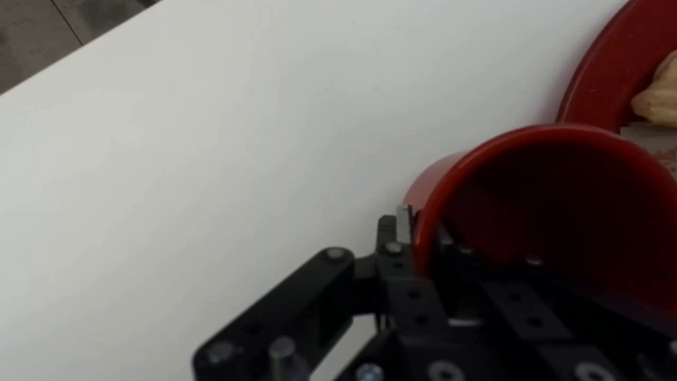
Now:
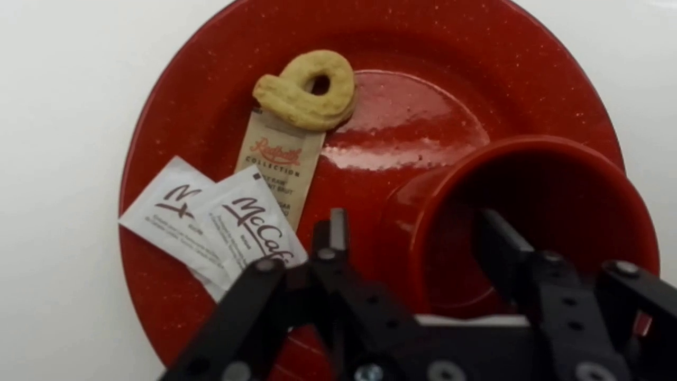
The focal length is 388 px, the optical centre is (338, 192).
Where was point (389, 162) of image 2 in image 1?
out of view
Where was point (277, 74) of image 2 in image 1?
[646, 85]
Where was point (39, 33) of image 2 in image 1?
[396, 121]
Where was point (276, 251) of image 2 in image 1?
out of view
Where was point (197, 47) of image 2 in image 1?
[581, 89]
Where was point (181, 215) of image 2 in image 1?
hidden
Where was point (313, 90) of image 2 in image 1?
out of view
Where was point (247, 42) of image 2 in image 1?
[620, 66]
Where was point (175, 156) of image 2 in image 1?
hidden
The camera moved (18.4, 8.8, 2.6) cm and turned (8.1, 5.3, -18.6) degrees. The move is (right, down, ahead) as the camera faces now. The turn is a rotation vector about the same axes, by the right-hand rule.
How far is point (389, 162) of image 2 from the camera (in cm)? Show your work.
In image 1: out of view, so can't triangulate
Depth by eye ≈ 21.4 cm
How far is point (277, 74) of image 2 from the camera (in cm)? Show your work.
In image 1: (646, 85)
Lens distortion: small
With the camera's turn undone = (646, 85) rotated by (-8.1, -5.3, 18.6) degrees = (597, 236)
Disparity in x = 597 - 277 = 320 px
Pixels from centre = 597 - 338 = 259 px
Depth = (focal length * move right - pixels from centre * move ahead) / disparity = (388 * 18.4 - 259 * 2.6) / 320 = (7139.2 - 673.4) / 320 = 6465.8 / 320 = 20.2 cm
